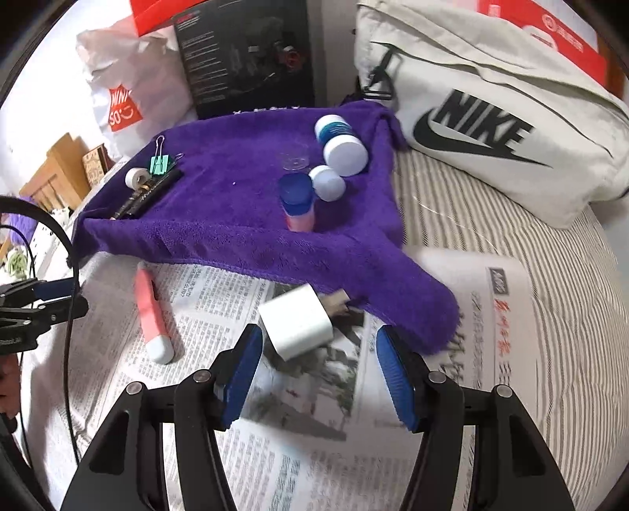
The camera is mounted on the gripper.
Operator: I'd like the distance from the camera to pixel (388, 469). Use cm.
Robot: Pixel (388, 469) sits about 8.2 cm away.
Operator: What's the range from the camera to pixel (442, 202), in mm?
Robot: Roughly 188 mm from the viewpoint.
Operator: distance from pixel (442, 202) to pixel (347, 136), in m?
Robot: Straight line: 0.100 m.
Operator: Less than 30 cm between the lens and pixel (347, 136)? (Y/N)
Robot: Y
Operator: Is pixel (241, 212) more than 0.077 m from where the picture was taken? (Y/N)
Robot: Y
